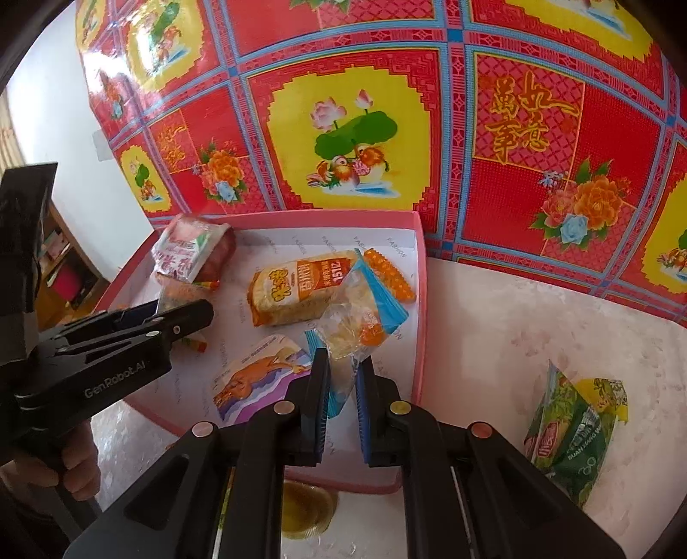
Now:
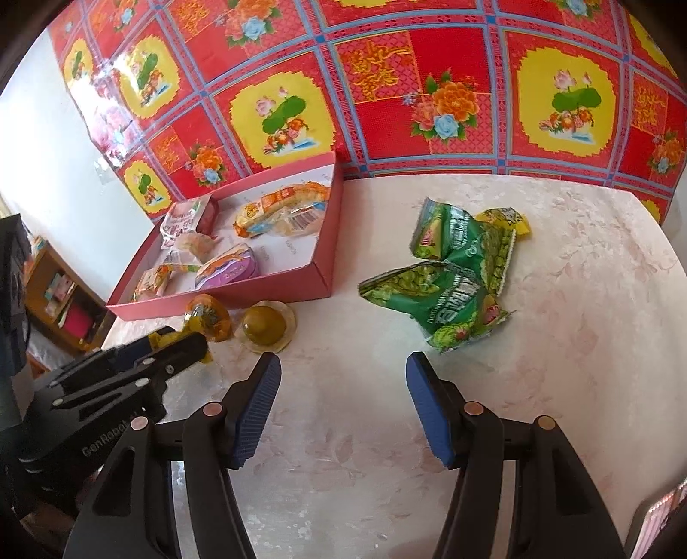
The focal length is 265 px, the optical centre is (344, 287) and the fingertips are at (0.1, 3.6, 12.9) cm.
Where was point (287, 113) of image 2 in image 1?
[361, 135]
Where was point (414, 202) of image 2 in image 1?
[510, 321]
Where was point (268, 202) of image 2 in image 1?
[307, 281]
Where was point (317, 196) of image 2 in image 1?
[385, 287]
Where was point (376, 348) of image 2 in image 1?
out of view
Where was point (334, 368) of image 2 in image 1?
out of view
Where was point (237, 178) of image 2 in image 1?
[261, 206]
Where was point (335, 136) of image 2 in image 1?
[425, 192]
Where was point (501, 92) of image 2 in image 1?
[645, 211]
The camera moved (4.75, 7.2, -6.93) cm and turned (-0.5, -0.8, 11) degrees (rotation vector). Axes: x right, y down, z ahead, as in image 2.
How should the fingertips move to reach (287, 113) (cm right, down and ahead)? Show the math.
Same point in image 1: (361, 135)
Lens distortion: too large to triangulate
Estimated depth ≈ 20.2 cm
Right of the camera ≈ -5.2 cm
Down from the camera ≈ -16.0 cm
Offset = (right, down, depth) - fingertips = (-5.2, -16.0, 20.2) - (0.1, 3.6, 12.9) = (-5.3, -19.6, 7.3) cm
Between the fingers? no
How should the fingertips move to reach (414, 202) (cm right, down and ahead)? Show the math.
Same point in image 1: (510, 321)
Lens distortion: too large to triangulate
Estimated depth ≈ 19.4 cm
Right of the camera ≈ 5.5 cm
Down from the camera ≈ -6.6 cm
Offset = (right, down, depth) - fingertips = (5.5, -6.6, 19.4) - (0.1, 3.6, 12.9) = (5.4, -10.2, 6.5) cm
Between the fingers? no
